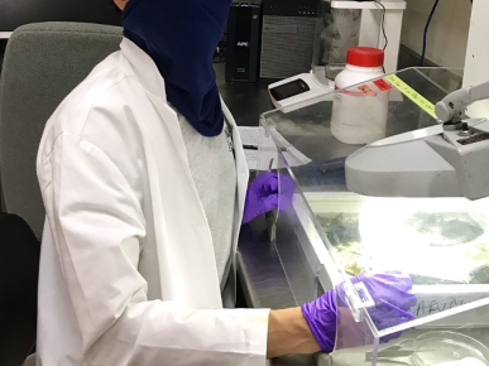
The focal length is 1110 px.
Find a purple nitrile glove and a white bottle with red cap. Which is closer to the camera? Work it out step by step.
Purple nitrile glove: at (380, 313), depth ≈ 165.6 cm
White bottle with red cap: at (360, 97), depth ≈ 225.5 cm
Depths: 165.6 < 225.5
Closer: purple nitrile glove
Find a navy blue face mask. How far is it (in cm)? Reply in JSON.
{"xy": [183, 46], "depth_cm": 199.7}
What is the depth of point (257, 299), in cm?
203.6
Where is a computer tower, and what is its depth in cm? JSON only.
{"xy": [289, 20], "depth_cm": 334.8}
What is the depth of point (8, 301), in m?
1.99
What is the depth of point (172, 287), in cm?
190.4
